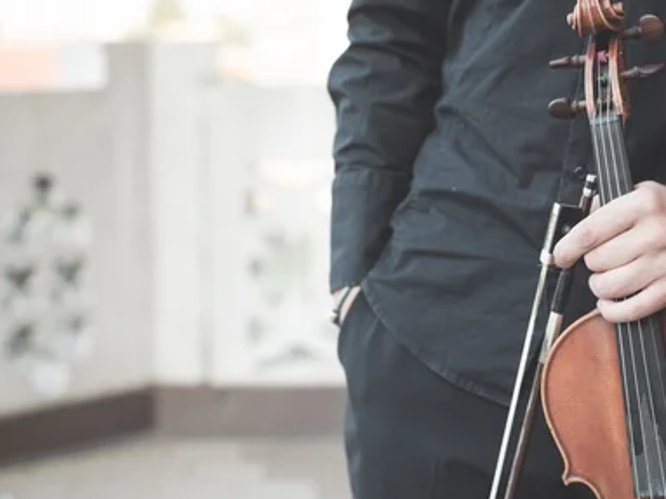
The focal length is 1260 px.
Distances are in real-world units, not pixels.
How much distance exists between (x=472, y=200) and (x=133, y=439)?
332 cm

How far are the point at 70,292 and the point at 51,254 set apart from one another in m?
0.15

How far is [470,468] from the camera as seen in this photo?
4.23ft

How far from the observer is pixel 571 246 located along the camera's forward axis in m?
1.12

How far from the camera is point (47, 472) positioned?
4122mm

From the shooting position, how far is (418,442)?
1.31 metres

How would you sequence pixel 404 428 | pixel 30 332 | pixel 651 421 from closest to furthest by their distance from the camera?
pixel 651 421
pixel 404 428
pixel 30 332

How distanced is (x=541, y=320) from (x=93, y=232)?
323 cm

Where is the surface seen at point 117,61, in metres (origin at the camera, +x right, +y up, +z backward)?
(-0.73, 0.64, -4.31)

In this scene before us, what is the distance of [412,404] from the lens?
4.32ft

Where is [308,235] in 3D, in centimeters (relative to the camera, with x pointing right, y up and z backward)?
(-8, 5, -442)

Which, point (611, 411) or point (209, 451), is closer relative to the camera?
point (611, 411)

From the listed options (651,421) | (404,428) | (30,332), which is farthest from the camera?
(30,332)

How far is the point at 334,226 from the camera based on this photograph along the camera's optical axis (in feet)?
4.90

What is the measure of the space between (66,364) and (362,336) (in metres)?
3.08

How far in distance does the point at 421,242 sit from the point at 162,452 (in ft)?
10.2

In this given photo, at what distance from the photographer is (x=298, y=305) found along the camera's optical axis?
4.39 meters

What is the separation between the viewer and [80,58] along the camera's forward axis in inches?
171

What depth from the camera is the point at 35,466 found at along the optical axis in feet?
13.7

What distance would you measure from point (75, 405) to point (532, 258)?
10.9 ft

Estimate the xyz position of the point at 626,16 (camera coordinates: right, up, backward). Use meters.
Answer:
(0.29, 0.23, -1.23)

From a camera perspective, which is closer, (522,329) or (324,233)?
(522,329)

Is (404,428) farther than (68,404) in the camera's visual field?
No
